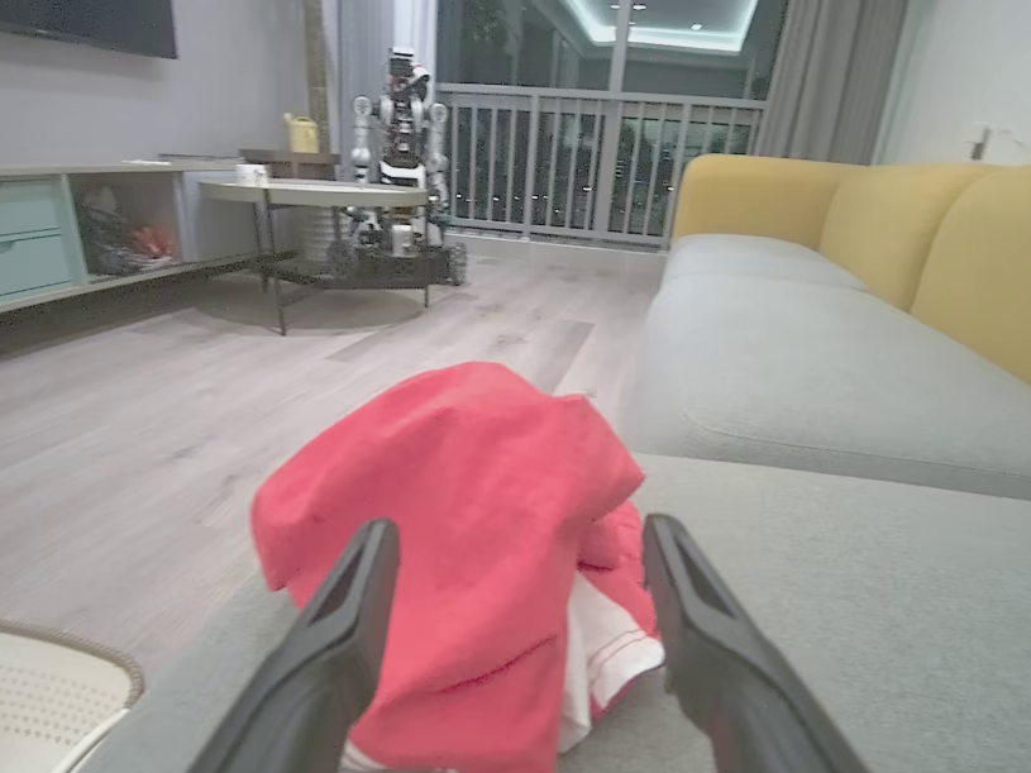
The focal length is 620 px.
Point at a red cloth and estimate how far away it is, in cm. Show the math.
Position in the image: (491, 463)
Opposite edges: (383, 392), (559, 724)
Span in the image = √((559 − 383)² + (724 − 392)²) = 376 px
True span ≈ 15.6 cm
Distance = focal length × true span ÷ span in the image = 620 × 15.6 ÷ 376 = 25.7 cm
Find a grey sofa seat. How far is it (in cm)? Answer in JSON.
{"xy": [800, 377], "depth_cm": 77.7}
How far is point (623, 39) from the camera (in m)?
3.489
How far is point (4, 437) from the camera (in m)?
1.344
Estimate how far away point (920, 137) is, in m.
2.503
